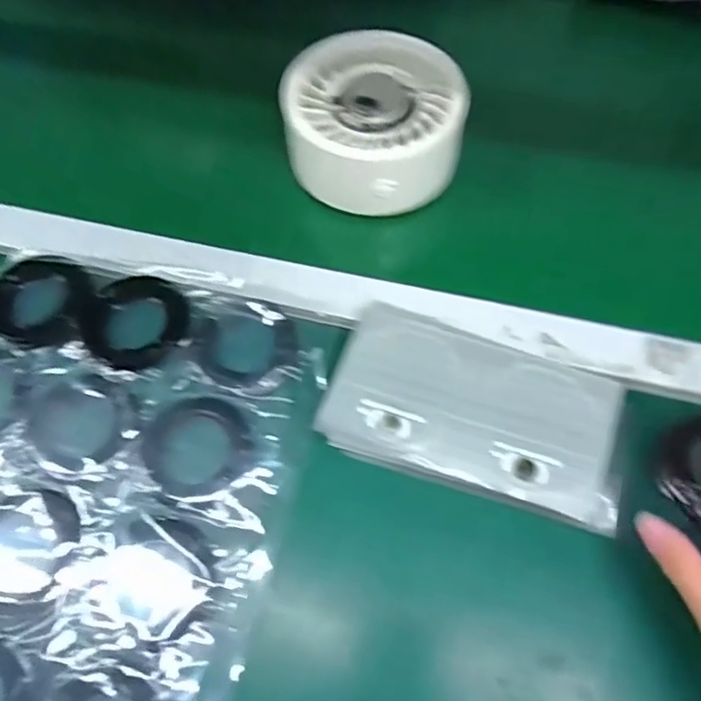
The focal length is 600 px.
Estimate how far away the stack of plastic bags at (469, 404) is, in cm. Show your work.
Edges: (321, 400), (619, 493)
Real size ≈ 20.6 cm
Apparent size = √((619 − 321)² + (493 − 400)²) = 312 px
Distance from the camera = focal length × real size / apparent size = 600 × 20.6 / 312 = 39.6 cm
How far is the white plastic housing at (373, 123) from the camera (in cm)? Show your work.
Edges: (279, 106), (470, 106)
Real size ≈ 15.6 cm
Apparent size = 470 − 279 = 191 px
Distance from the camera = focal length × real size / apparent size = 600 × 15.6 / 191 = 49.0 cm
